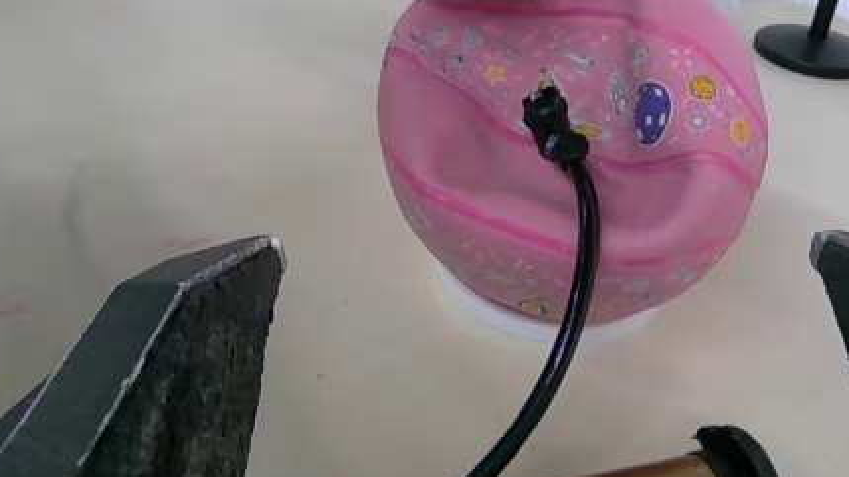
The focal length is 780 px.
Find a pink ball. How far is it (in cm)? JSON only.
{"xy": [654, 72], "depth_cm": 31.3}
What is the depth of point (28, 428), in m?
0.060
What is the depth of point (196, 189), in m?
0.436
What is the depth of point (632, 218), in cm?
29.8
